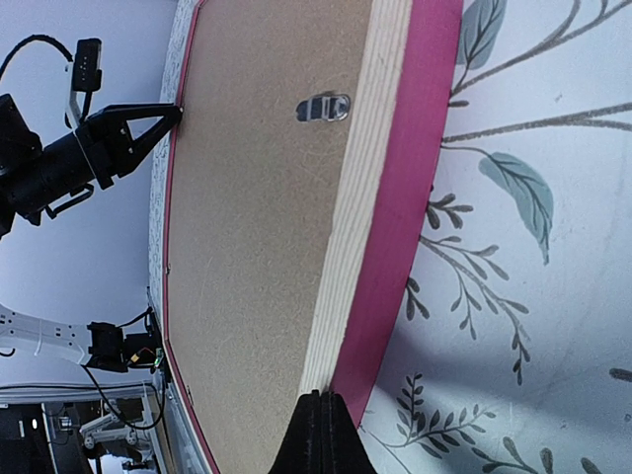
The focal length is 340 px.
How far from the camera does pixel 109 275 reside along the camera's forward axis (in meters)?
0.706

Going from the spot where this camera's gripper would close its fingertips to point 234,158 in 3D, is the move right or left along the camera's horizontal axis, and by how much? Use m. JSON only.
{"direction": "left", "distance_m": 0.050}

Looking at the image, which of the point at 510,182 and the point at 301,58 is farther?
the point at 301,58

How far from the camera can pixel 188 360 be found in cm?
29.8

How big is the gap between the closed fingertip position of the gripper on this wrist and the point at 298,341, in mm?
37

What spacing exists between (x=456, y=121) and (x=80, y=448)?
1.492 m

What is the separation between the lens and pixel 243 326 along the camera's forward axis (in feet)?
0.574

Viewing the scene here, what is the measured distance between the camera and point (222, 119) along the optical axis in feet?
0.691

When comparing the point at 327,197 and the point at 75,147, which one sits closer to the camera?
the point at 327,197

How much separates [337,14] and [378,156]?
6.9cm

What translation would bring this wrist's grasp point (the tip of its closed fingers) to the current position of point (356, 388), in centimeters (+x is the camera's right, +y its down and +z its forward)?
(1.1, -0.4, 0.6)

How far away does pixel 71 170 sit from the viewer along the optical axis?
0.258 m

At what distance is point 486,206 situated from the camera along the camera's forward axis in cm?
7.1

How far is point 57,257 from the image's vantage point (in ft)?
2.040

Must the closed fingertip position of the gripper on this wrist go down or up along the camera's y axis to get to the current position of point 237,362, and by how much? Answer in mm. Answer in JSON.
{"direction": "down", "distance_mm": 22}

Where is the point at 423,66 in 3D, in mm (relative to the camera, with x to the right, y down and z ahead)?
(27, -43, 75)

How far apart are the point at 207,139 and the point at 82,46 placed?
164mm

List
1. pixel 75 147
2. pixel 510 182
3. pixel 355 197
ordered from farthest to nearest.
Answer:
pixel 75 147, pixel 355 197, pixel 510 182

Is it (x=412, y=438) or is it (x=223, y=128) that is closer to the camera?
(x=412, y=438)

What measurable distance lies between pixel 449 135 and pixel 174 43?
0.639 meters

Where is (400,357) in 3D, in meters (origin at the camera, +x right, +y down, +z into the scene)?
(0.025, 0.036, 0.094)

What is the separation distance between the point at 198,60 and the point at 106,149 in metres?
0.124

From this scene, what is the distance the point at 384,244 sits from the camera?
3.41 inches

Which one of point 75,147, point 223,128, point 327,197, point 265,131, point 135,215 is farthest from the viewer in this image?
point 135,215

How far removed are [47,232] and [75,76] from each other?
557 millimetres

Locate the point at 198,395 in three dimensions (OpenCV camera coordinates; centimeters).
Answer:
(-10.8, 14.6, 27.2)

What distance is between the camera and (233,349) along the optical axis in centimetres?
19.0
